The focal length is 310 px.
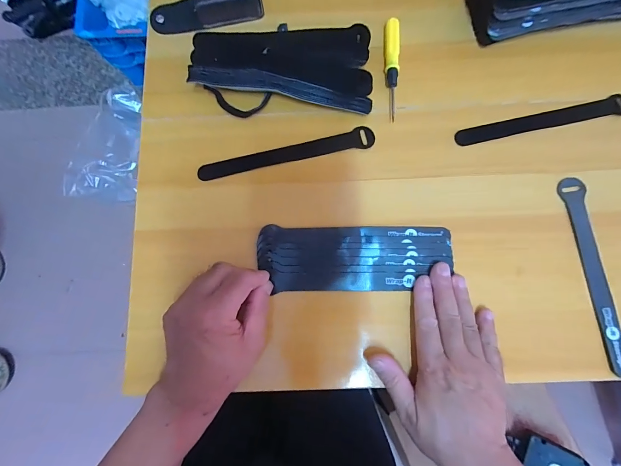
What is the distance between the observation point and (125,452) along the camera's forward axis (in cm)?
25.2

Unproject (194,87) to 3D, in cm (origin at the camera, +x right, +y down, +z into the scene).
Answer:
(-13.6, -17.0, 36.2)

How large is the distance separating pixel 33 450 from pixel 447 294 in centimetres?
127.7

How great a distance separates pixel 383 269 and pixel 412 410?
0.130 m

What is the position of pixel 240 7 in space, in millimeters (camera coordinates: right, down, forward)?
(-83, -268, 367)

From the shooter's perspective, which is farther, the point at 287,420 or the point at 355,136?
the point at 287,420

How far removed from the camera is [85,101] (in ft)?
3.040

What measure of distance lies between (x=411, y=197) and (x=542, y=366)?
21.1 cm

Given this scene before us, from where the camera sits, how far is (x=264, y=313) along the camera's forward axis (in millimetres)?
296

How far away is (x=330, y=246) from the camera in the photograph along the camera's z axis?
332 millimetres

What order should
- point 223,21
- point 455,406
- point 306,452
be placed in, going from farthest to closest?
1. point 306,452
2. point 223,21
3. point 455,406

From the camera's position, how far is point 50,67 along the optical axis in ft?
3.094

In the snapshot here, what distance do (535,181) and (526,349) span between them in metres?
0.176

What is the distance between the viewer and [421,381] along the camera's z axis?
0.281 m

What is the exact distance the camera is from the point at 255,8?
37.1cm

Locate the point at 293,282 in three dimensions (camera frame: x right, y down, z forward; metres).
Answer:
(-0.018, 0.052, 0.324)

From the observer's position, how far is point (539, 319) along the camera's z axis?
0.315m

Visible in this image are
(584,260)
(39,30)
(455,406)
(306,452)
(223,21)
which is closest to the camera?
(455,406)

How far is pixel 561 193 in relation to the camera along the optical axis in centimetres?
33.1

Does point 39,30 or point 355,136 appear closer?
point 355,136

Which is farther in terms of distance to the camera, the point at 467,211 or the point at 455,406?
the point at 467,211

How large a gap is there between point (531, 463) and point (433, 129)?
536 mm

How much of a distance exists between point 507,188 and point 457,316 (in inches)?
6.06
